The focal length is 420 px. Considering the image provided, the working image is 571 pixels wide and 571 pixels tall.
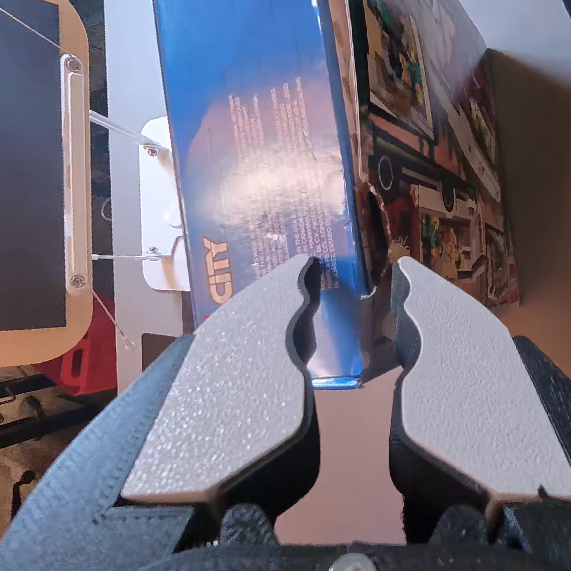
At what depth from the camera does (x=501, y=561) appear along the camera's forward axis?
0.154ft

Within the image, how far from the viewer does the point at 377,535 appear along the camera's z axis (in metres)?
0.415

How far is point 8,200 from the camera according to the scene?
15.99 inches

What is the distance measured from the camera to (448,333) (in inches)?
3.54

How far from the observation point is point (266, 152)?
0.150 meters

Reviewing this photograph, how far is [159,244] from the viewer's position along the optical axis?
1.985 ft

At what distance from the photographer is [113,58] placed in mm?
658

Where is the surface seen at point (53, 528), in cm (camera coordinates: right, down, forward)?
(-3.1, 3.4, 6.4)

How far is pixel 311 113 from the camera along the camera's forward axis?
138mm

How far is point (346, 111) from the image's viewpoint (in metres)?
0.131
